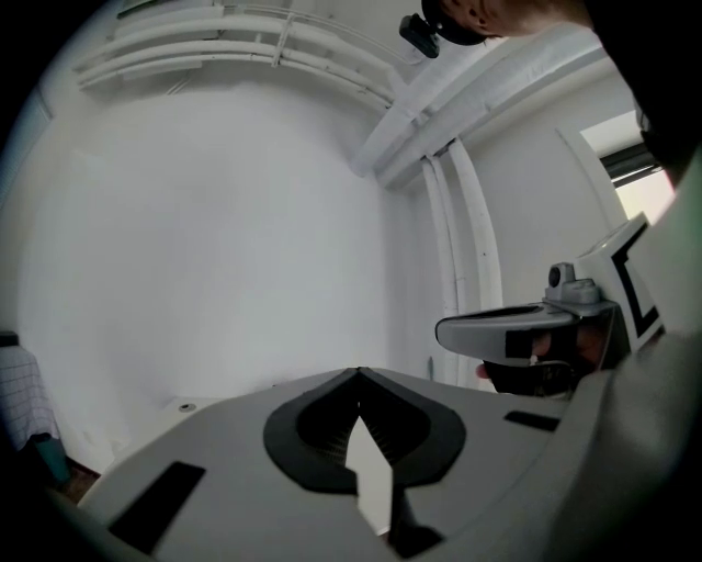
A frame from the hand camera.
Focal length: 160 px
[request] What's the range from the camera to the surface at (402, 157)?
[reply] About 0.821 meters
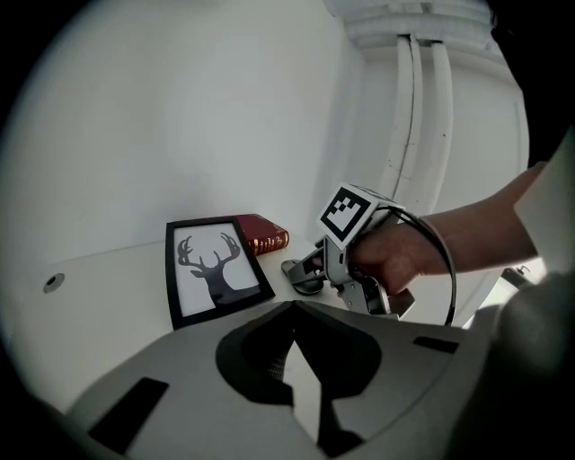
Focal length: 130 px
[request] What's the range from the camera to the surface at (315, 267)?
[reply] About 0.191 meters
